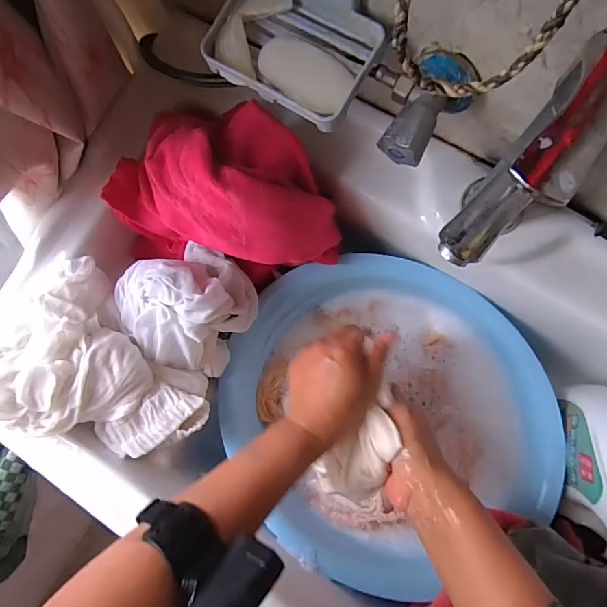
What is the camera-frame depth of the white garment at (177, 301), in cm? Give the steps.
Edges: (133, 263), (245, 331)
True span across the view ≈ 14.1 cm
Apparent span = √((245 − 133)² + (331 − 263)²) = 131 px
Focal length ≈ 420 px
Depth = focal length × true span / apparent span = 420 × 14.1 / 131 = 45.2 cm
